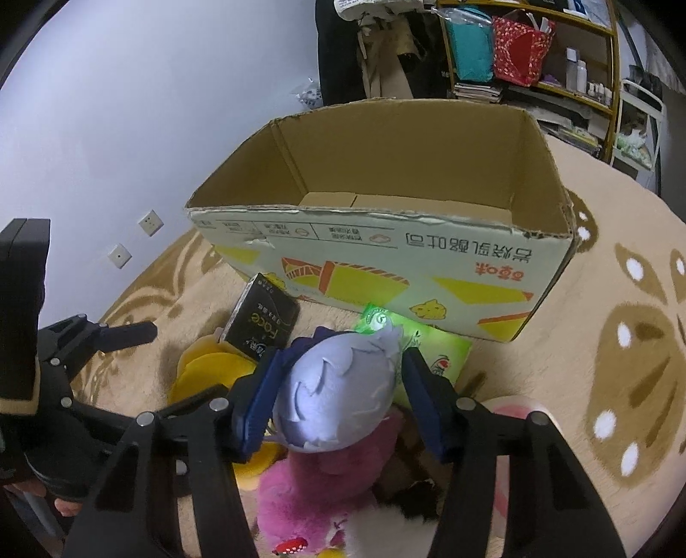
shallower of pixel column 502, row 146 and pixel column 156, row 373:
pixel column 502, row 146
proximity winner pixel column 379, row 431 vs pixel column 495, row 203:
pixel column 379, row 431
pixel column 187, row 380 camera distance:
0.145 m
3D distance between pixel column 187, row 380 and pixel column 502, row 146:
0.297 m
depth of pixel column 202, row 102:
0.774 m
